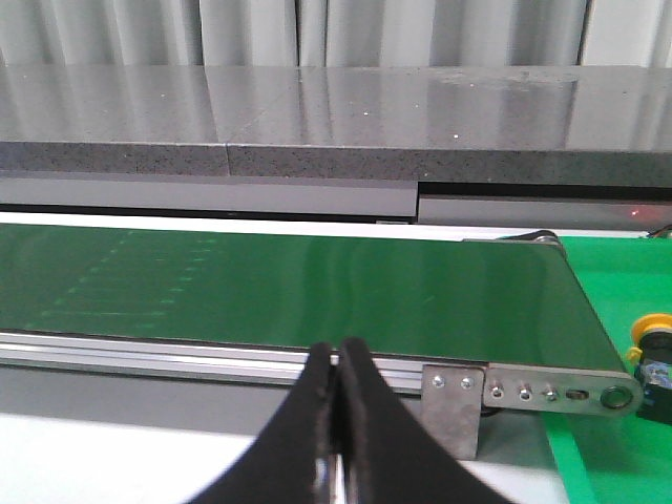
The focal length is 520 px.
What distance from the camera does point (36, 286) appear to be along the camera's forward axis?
367 mm

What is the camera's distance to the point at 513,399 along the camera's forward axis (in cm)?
28.4

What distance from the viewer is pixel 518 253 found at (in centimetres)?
40.0

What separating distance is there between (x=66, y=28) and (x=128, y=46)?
0.14m

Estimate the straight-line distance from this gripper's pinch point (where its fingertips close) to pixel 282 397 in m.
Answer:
0.26

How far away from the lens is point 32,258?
0.41 m

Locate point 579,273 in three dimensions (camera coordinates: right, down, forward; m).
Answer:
(0.236, 0.032, 0.499)

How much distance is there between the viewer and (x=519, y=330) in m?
0.31

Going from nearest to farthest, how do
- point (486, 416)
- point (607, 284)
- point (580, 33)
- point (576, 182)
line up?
point (486, 416) → point (607, 284) → point (576, 182) → point (580, 33)

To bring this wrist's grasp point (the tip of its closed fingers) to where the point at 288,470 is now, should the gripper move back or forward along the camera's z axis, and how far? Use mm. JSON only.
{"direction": "back", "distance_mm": 49}

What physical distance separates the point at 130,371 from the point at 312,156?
32.7 cm

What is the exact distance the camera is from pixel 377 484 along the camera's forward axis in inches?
2.53

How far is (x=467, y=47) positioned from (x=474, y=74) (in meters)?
0.13

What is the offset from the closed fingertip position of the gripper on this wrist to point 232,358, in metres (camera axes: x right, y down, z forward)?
(-0.062, 0.038, 0.190)

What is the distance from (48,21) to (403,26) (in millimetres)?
794

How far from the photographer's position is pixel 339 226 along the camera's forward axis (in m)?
0.61

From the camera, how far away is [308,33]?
1.08m

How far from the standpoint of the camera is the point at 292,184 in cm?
61.2

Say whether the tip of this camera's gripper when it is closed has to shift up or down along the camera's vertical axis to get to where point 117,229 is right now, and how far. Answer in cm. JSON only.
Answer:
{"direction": "up", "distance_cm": 4.1}

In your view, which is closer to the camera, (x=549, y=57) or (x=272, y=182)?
(x=272, y=182)

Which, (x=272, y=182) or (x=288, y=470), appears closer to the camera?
(x=288, y=470)

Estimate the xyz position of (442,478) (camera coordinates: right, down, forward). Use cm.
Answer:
(1.4, 3.0, 6.5)

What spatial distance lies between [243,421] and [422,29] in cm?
96.1

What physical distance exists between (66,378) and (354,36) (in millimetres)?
915

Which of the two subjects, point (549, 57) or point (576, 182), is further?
point (549, 57)

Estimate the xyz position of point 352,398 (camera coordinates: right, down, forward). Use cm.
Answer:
(0.3, 2.7, 8.8)

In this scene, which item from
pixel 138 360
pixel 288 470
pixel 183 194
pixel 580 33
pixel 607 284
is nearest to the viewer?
pixel 288 470
